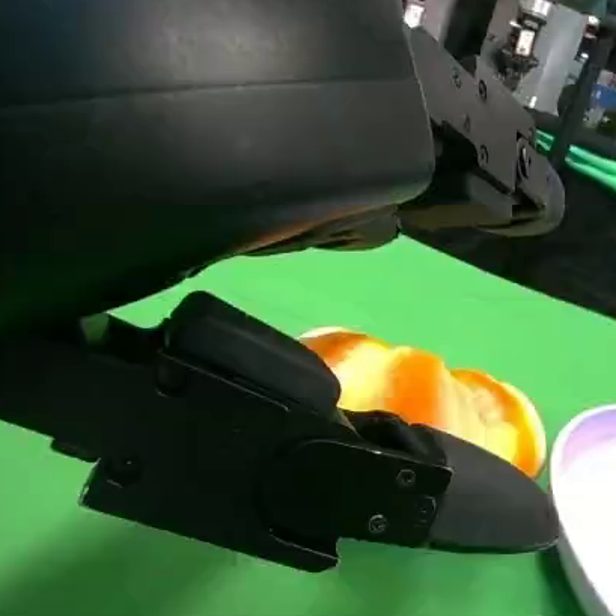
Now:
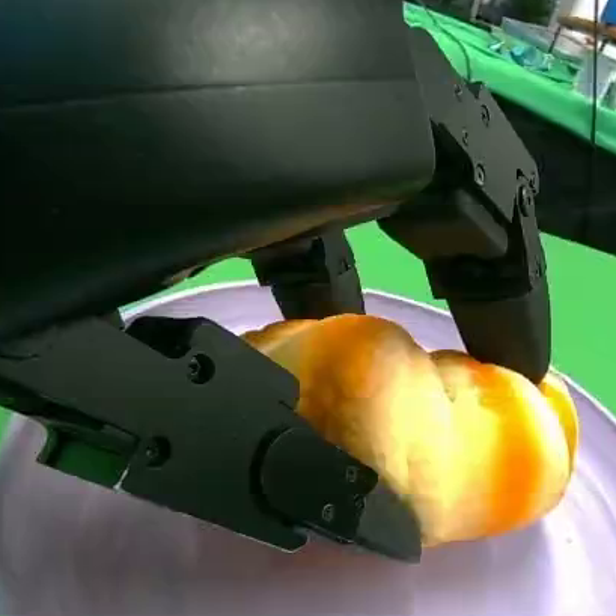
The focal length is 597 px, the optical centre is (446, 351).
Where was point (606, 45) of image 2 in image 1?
out of view
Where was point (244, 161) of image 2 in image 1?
on the gripper
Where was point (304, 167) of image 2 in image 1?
on the gripper
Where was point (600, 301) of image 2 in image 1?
out of view
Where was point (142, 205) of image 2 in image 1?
on the gripper
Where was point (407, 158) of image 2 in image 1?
on the gripper
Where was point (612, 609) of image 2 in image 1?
out of view
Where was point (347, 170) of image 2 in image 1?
on the gripper
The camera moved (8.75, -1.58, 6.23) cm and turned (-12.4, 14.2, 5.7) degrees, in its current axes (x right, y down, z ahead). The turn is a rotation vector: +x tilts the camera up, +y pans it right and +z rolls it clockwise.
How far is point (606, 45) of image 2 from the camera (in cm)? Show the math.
In image 1: out of view, so can't triangulate
Depth ≈ 84.0 cm
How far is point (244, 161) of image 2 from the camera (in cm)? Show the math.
In image 1: it moves with the camera, so can't triangulate
Depth ≈ 6.4 cm
